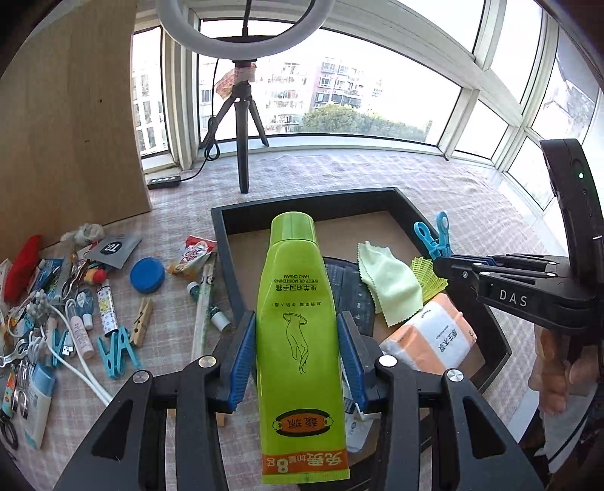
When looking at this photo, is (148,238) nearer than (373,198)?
Yes

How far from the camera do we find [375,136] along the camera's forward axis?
606 millimetres

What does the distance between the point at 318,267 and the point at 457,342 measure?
0.695ft

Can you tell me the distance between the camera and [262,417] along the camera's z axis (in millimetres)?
89

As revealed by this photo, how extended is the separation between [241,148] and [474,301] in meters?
0.434

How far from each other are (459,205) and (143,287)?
27.51 inches

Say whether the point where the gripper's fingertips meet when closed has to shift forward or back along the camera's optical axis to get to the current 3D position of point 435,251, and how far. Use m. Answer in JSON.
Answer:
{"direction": "forward", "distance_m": 0.049}

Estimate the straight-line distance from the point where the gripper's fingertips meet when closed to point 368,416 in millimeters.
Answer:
141

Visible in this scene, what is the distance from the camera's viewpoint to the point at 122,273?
25.1cm

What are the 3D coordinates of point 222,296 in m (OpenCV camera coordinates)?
(-0.090, 0.047, 0.262)

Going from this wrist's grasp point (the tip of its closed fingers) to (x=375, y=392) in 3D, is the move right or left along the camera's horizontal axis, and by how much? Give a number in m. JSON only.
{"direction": "right", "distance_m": 0.026}

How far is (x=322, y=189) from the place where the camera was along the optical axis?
42.1cm

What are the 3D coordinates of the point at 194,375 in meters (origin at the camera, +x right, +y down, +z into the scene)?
(-0.036, 0.041, 0.067)

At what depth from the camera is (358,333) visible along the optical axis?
96 mm

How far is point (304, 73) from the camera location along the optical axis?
1.307 ft

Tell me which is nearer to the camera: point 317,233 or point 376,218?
point 317,233

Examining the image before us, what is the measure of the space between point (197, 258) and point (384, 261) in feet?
0.783

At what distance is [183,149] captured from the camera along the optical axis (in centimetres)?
37.1

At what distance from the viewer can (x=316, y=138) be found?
532 millimetres

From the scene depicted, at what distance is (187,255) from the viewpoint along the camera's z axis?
0.268 m

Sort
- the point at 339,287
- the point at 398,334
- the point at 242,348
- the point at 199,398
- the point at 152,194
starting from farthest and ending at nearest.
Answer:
the point at 152,194 > the point at 339,287 > the point at 398,334 > the point at 242,348 > the point at 199,398

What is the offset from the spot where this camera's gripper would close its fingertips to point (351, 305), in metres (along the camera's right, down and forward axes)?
(0.062, 0.023, 0.131)

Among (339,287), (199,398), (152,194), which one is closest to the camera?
(199,398)

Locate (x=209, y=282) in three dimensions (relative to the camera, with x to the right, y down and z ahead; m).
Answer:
(-0.100, 0.030, 0.247)

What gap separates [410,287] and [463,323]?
0.087 metres

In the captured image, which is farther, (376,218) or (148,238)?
(376,218)

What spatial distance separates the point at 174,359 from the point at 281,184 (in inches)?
13.13
